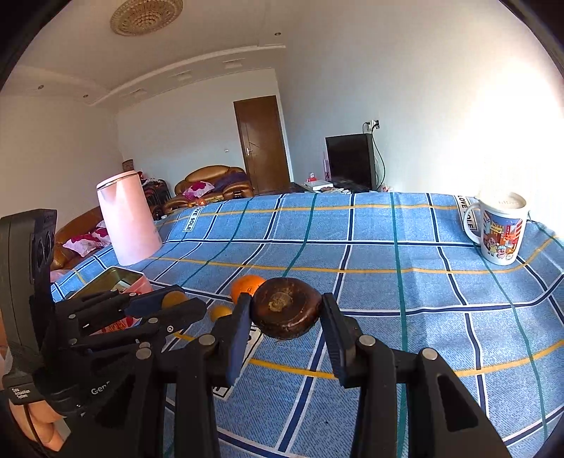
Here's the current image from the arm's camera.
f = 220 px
Camera-to-dark brown round fruit range? In centimeters, please. Round it. Number only.
Answer:
10
For my lab report, what is the width of the dark brown round fruit? In centimeters, please. Round it. Number only.
Answer:
3
